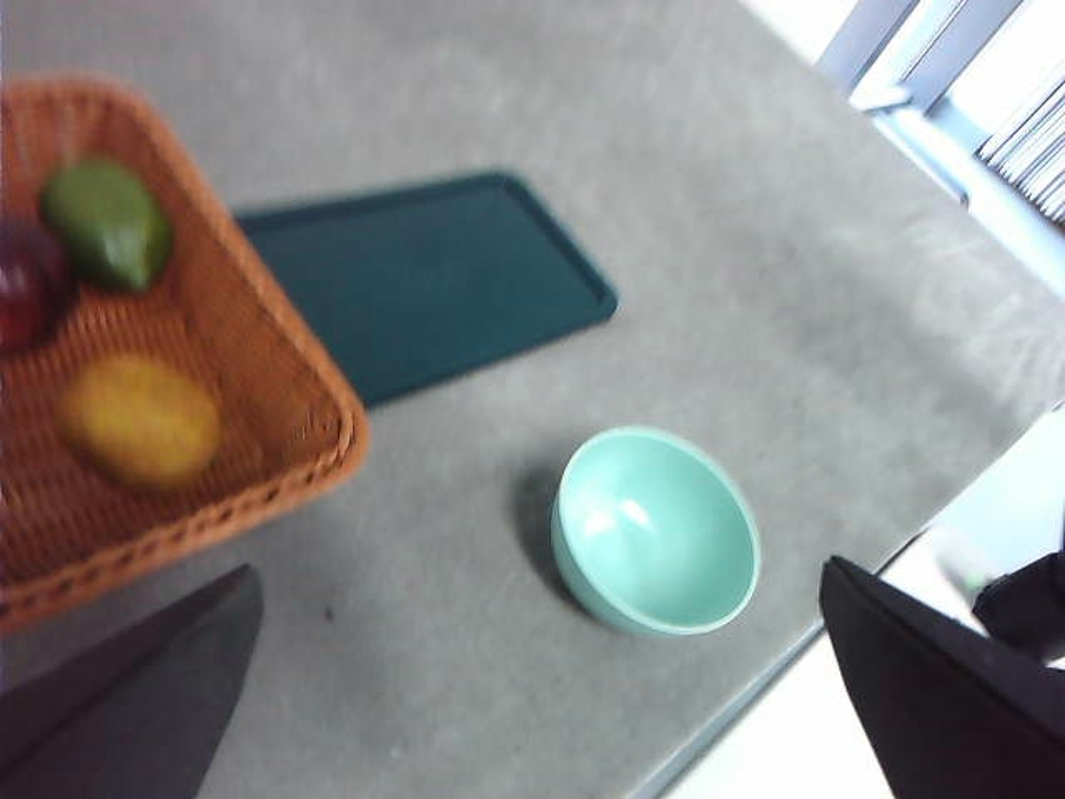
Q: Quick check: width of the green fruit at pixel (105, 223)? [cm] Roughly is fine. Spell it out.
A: Five centimetres.
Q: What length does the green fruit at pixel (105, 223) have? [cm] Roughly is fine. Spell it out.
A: Seven centimetres.
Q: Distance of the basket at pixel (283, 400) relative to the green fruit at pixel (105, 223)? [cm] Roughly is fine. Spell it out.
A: Twelve centimetres.
